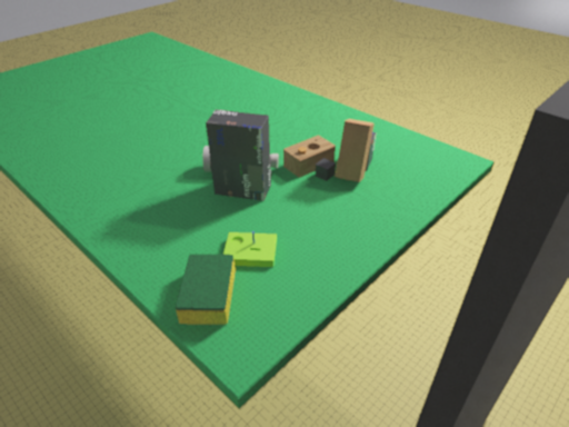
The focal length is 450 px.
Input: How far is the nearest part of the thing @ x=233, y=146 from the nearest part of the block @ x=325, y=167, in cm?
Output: ~10 cm
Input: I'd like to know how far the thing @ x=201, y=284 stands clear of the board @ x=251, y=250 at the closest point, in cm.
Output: ~1 cm
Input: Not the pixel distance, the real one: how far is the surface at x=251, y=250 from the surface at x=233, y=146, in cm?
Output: ~20 cm
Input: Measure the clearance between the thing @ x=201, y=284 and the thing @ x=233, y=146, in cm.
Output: ~19 cm
